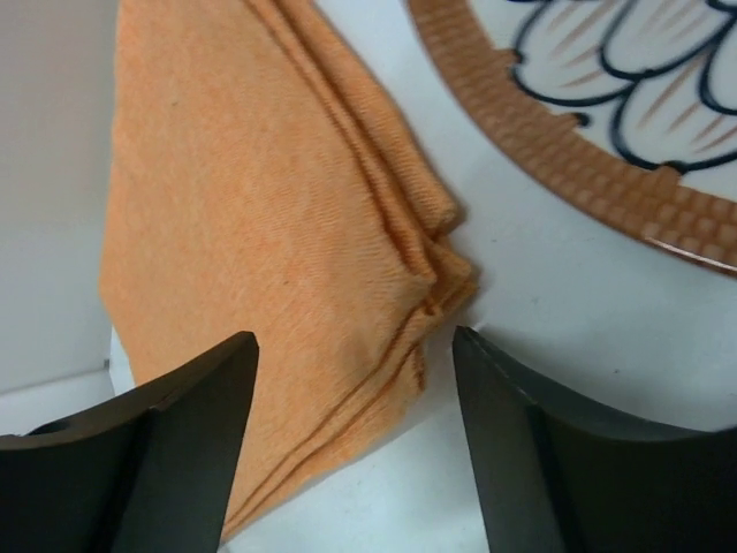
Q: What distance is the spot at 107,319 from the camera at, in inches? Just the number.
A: 29
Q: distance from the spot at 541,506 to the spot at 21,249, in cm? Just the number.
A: 64
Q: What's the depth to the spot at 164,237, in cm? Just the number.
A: 38
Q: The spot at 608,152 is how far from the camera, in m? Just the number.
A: 0.08
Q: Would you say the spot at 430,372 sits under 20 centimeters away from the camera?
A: yes
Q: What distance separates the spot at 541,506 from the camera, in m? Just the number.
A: 0.07
